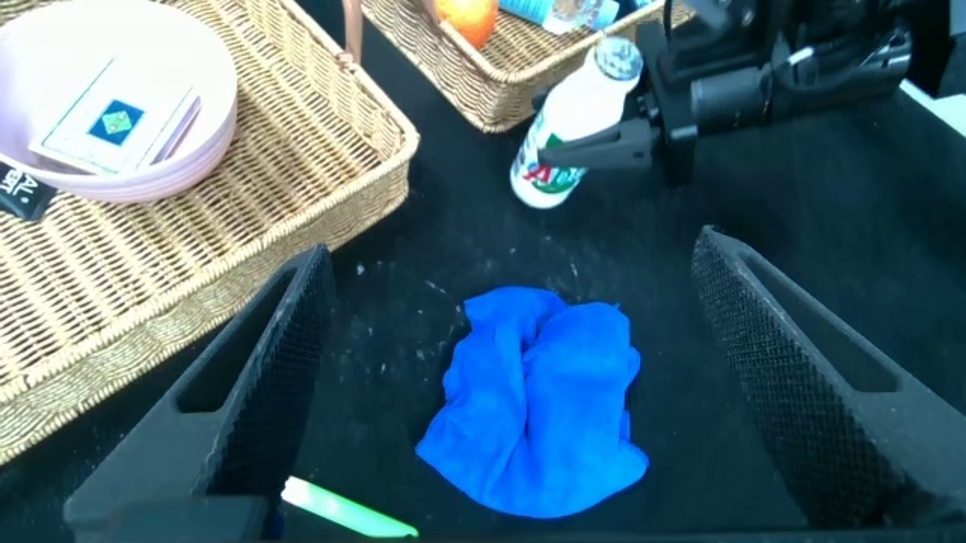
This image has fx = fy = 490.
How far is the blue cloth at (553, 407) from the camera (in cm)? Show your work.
Physical size ≈ 12.9 cm
Edges: (444, 384), (630, 424)
Size in the image = √((630 - 444)² + (424 - 384)²) = 190 px
Depth = focal length · physical size / size in the image = 490 · 12.9 / 190 = 33.3 cm
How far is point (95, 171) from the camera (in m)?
0.314
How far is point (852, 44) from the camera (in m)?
0.274
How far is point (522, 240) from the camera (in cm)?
41.9
